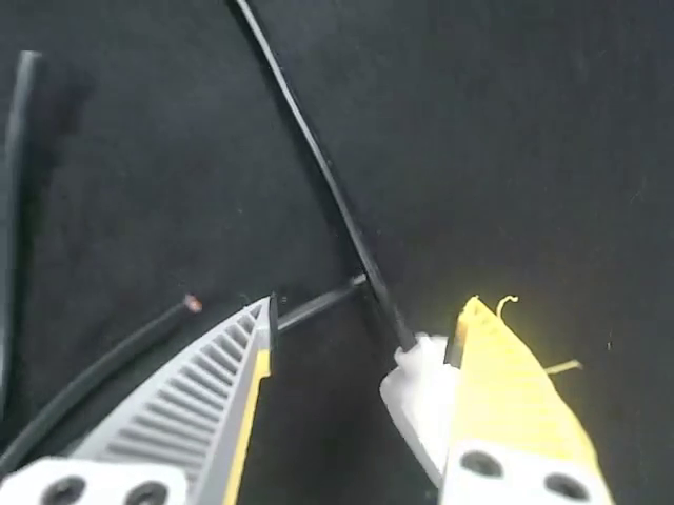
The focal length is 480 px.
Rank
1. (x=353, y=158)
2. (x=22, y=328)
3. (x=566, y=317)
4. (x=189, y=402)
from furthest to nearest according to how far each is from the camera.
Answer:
(x=566, y=317) → (x=353, y=158) → (x=22, y=328) → (x=189, y=402)

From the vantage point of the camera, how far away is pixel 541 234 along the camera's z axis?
0.570 feet

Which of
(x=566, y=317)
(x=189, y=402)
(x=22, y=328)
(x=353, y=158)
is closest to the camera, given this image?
(x=189, y=402)

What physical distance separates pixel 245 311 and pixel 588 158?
14.1 centimetres

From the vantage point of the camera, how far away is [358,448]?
0.155 m

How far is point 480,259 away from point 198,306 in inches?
3.77

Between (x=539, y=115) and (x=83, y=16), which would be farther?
(x=539, y=115)

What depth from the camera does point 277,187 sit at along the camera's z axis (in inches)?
5.80

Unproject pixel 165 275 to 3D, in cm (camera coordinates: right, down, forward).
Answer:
(-4.6, 0.8, 13.8)

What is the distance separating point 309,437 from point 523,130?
12.8 cm

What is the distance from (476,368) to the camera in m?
0.100

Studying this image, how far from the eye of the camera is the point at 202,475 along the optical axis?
7.7 centimetres

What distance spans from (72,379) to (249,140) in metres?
0.083

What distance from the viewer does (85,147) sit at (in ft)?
0.434

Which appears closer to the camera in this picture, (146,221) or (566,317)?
(146,221)

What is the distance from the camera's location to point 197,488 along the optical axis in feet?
0.241

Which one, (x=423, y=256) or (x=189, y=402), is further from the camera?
(x=423, y=256)

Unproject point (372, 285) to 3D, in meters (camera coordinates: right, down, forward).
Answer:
(0.015, 0.013, 0.153)

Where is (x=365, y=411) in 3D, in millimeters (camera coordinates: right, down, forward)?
(13, 54, 156)

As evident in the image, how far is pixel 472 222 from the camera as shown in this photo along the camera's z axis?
0.166m

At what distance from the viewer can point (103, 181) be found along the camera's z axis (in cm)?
13.3

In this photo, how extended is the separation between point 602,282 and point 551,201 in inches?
1.50
